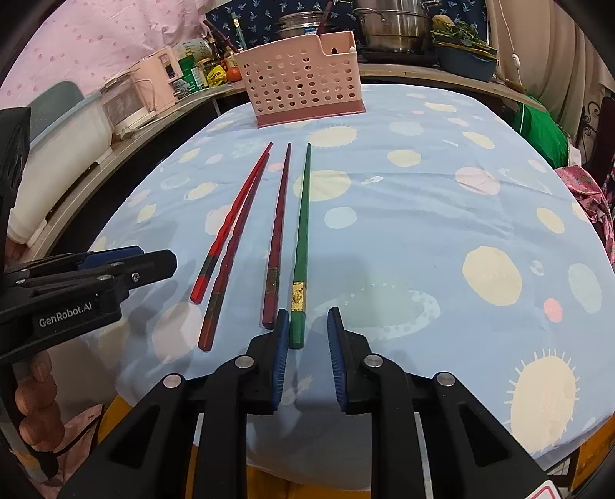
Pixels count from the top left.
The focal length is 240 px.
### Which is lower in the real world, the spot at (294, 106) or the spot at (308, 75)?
The spot at (294, 106).

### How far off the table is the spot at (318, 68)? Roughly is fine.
About 8 cm.

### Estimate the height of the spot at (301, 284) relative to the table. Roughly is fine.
About 0 cm.

